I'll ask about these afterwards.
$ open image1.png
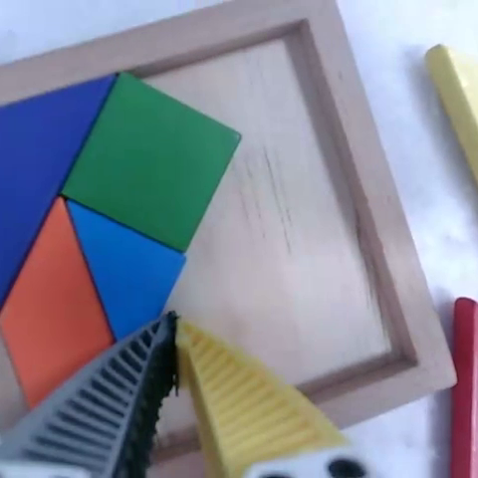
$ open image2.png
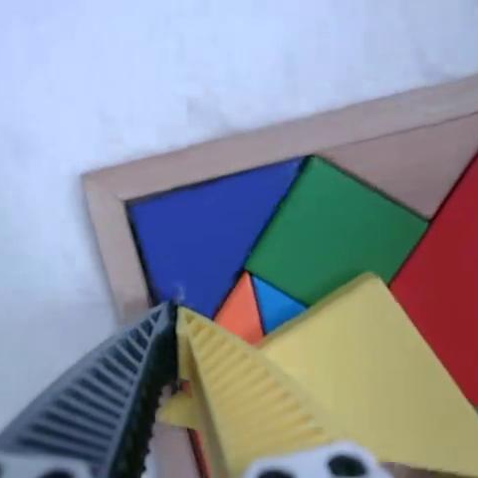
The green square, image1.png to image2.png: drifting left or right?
Right

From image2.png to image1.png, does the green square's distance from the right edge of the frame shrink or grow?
Grow

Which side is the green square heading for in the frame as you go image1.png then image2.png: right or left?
Right

